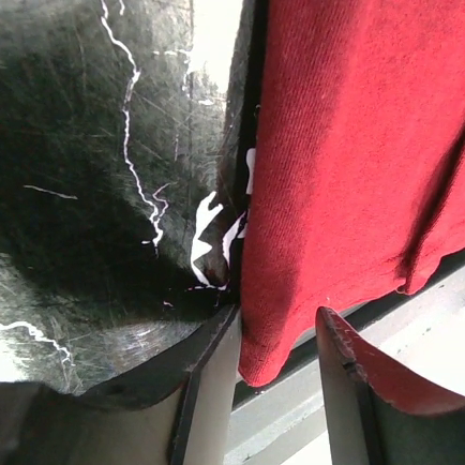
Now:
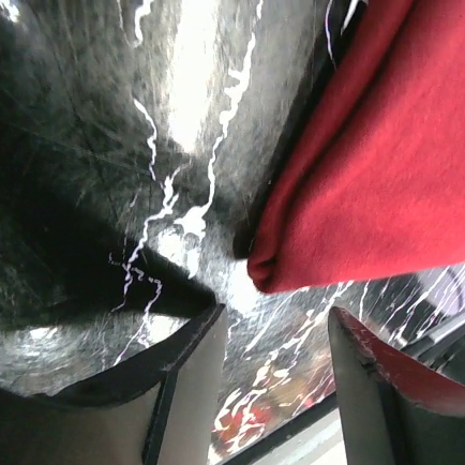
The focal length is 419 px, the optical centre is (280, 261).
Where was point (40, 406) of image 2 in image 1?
on the gripper
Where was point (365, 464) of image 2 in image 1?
on the gripper
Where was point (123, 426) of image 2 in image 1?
on the gripper
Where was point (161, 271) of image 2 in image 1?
moved
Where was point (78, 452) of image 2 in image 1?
on the gripper
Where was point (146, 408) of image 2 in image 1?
on the gripper
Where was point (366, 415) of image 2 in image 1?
on the gripper
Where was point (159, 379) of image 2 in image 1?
on the gripper
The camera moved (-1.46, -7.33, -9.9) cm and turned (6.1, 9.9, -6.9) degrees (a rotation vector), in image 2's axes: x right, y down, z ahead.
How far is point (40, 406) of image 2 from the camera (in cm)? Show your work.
In image 1: it moves with the camera, so can't triangulate
Depth ≈ 4.2 cm
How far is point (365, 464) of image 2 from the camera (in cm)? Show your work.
In image 1: it moves with the camera, so can't triangulate
Depth ≈ 9.2 cm
